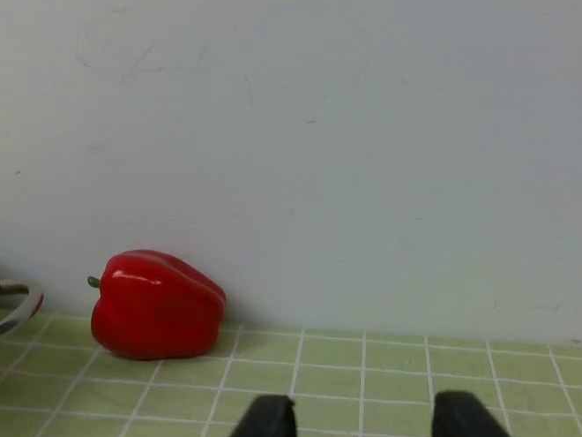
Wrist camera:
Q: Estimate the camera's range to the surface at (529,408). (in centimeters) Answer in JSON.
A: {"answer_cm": 52.4}
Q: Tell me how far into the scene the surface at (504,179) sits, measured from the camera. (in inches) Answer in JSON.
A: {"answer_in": 22.4}
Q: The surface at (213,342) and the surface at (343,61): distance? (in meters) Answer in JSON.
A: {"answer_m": 0.219}
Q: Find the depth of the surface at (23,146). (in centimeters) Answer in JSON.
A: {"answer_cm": 59.8}
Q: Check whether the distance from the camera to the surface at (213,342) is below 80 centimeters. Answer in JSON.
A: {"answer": true}
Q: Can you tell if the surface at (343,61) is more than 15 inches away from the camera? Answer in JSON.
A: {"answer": true}
